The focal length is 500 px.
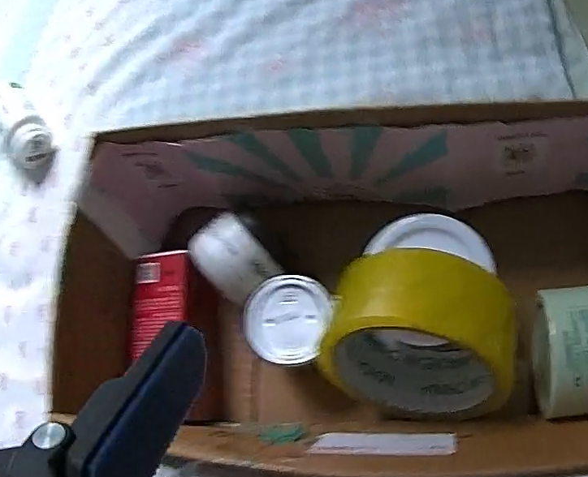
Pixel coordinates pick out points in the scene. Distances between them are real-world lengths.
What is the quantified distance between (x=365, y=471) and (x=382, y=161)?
0.536 ft

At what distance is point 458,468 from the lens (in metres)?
0.18

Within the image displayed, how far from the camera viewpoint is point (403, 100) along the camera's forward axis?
1.131 feet

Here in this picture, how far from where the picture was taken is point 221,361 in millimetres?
321

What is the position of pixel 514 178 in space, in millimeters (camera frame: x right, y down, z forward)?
(127, -34, 268)

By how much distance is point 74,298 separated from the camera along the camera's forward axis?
278mm

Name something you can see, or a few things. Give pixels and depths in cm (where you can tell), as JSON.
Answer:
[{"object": "green jar", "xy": [582, 351], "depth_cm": 19.6}, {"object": "tape", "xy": [424, 335]}, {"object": "silver-lidded tin", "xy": [287, 319], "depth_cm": 28.3}, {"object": "pill bottle", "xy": [22, 124], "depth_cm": 42.8}, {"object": "white lid", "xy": [428, 238], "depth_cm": 25.2}]

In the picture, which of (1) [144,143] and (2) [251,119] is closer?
(2) [251,119]

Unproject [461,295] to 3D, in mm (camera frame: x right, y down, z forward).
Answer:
(73, 26, 213)

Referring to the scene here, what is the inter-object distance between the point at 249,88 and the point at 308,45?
2.36 inches

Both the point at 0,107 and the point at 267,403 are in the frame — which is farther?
the point at 0,107

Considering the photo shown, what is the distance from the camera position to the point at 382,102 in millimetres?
350

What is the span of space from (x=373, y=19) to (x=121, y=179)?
0.24 meters

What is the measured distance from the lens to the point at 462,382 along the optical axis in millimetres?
238

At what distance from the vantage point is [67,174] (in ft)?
1.42

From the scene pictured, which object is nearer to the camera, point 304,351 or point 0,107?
point 304,351

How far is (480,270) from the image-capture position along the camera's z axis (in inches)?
8.73

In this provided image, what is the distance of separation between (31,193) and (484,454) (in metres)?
0.44
